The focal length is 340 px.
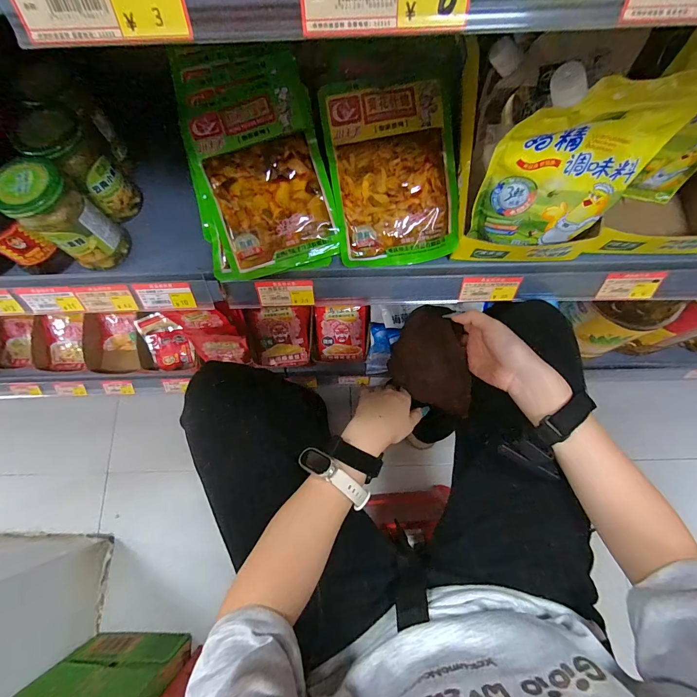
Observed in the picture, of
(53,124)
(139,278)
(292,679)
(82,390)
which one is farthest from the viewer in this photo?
(82,390)

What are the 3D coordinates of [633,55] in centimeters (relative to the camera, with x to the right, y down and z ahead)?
(23.1, -23.8, 27.4)

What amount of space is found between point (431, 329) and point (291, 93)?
0.31m

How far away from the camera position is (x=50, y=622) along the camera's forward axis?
25.32 inches

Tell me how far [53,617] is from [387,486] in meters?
0.69

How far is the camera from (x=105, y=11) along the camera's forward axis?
0.459 feet

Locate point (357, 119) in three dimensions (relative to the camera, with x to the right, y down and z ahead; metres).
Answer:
(0.010, -0.250, 0.370)

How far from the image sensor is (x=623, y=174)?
0.971 ft

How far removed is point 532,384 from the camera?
0.34 metres

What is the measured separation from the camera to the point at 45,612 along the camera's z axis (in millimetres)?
638

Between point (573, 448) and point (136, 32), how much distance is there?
42.9 cm

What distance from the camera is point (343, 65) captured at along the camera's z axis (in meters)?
0.37

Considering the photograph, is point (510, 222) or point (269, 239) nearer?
point (510, 222)

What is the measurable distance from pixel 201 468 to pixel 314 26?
40.9 cm

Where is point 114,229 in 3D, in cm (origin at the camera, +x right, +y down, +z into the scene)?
(-26.8, -13.5, 38.6)

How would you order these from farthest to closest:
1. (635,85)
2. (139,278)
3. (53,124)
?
1. (139,278)
2. (53,124)
3. (635,85)

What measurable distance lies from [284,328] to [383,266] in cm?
34.9

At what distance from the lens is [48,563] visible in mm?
655

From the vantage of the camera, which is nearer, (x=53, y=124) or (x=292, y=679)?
(x=292, y=679)

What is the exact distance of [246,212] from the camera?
377 millimetres

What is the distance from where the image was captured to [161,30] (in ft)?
0.47

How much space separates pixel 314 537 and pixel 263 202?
36.0 centimetres

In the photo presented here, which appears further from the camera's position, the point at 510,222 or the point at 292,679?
the point at 510,222
